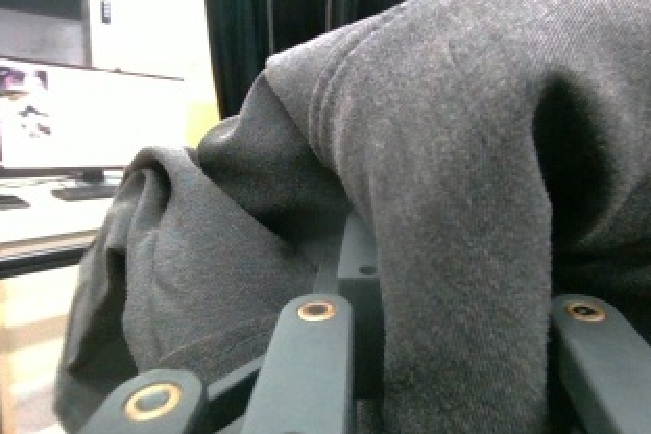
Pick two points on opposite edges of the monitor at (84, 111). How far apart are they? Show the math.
True span ≈ 35.7 cm
Opposite edges: (84, 67), (84, 170)
Apparent span = 170 - 67 = 103 px
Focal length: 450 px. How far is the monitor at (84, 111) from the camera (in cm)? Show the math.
Depth = focal length × true span / apparent span = 450 × 35.7 / 103 = 156.0 cm
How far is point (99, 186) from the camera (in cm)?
159.9
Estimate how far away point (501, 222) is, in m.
0.067
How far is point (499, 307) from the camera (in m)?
0.067
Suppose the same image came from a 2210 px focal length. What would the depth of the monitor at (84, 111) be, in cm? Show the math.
Depth = focal length × true span / apparent span = 2210 × 35.7 / 103 = 766.0 cm
